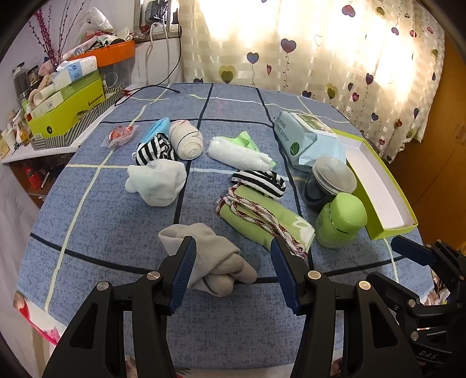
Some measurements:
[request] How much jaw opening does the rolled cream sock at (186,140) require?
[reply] 1.9 inches or so.
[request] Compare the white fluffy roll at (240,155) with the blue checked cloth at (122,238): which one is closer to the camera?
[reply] The blue checked cloth is nearer.
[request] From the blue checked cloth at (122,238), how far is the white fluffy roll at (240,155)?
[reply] Approximately 7.6 inches.
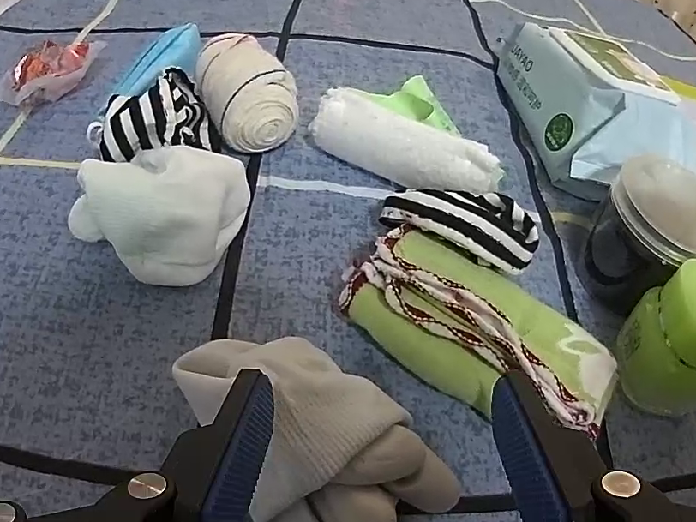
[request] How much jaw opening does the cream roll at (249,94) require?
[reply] 1.9 inches or so.
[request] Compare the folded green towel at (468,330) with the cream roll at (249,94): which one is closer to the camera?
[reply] The folded green towel is nearer.
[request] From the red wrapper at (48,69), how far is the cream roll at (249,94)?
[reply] Approximately 5.9 inches.
